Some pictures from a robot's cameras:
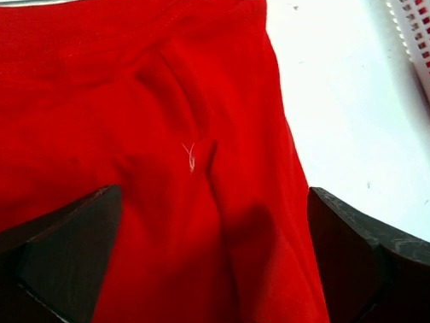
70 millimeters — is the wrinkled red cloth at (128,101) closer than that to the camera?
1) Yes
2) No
2)
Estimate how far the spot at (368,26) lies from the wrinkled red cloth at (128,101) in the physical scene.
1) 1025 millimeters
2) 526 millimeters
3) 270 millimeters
3)
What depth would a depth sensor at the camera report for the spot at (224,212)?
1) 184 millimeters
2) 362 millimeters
1)
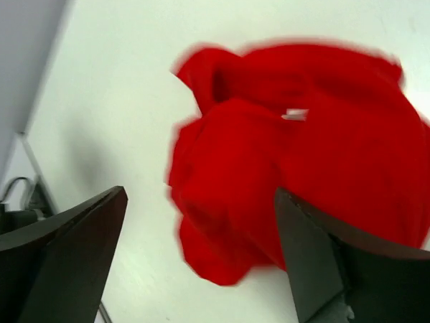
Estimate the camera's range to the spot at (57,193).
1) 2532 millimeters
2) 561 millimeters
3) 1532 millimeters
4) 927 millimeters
2)
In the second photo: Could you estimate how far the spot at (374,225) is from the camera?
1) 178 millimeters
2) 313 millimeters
1)
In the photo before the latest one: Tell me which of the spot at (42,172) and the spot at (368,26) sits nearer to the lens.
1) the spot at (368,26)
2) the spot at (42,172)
2)
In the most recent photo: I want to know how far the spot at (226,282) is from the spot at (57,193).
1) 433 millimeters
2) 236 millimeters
1)
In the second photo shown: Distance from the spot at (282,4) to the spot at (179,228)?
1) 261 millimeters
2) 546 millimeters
1)
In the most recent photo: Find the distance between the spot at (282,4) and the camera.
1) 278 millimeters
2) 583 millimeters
1)
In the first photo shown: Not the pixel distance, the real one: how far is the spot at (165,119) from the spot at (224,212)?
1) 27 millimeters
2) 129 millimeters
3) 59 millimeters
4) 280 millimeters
3)
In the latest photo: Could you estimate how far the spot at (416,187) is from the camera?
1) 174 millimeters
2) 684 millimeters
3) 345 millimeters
1)
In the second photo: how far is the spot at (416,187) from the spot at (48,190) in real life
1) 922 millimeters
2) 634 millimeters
2)
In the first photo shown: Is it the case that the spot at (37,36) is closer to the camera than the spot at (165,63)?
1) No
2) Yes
2)
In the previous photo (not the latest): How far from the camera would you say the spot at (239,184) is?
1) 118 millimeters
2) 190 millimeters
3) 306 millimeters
2)
